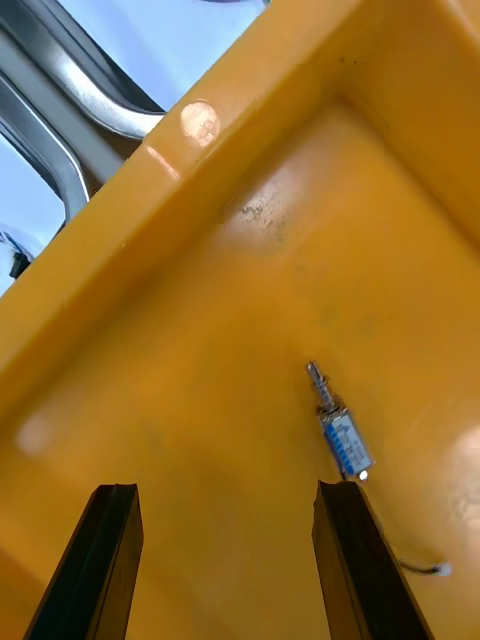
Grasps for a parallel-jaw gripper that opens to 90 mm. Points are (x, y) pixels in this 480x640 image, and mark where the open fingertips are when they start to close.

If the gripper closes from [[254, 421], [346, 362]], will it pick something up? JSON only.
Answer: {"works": false, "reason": "slips"}

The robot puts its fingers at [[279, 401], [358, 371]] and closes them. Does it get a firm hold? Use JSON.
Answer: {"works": false, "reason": "slips"}

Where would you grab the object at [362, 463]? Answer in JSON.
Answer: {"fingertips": [[297, 433], [370, 401]]}

